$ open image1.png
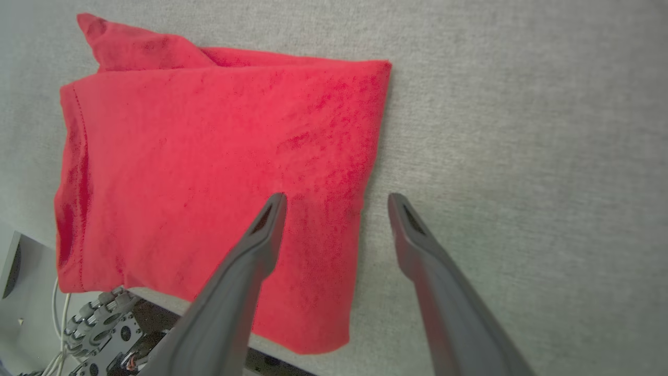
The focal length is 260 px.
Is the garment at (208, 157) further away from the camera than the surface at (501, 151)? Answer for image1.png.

Yes.

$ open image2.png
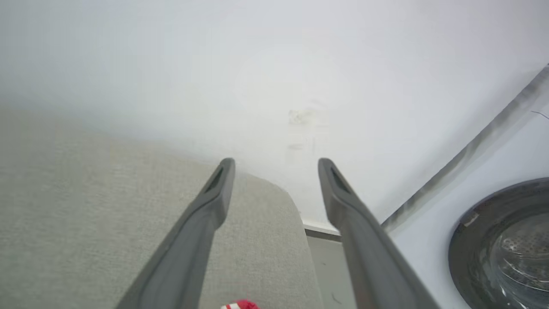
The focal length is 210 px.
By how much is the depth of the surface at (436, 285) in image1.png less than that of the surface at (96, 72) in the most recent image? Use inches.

15.5 in.

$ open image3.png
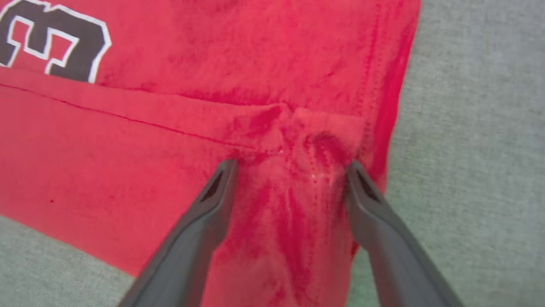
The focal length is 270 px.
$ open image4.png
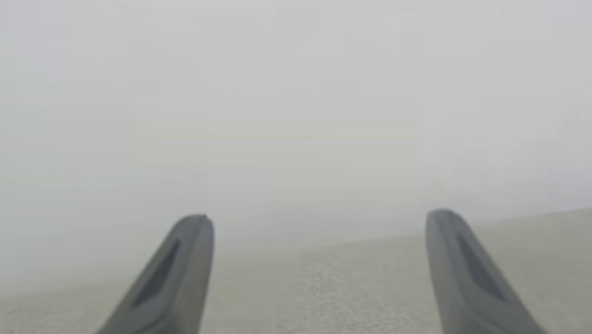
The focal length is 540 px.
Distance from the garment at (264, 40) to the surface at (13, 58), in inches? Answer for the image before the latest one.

Around 5.4 in.

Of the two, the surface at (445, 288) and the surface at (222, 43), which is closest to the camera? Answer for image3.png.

The surface at (445, 288).

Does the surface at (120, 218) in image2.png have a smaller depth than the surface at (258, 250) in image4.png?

Yes.

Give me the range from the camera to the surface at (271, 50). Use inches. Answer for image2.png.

Around 19.1 in.

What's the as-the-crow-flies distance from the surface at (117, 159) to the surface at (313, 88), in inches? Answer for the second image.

Around 17.9 in.

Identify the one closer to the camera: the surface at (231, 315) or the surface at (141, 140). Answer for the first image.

The surface at (231, 315).

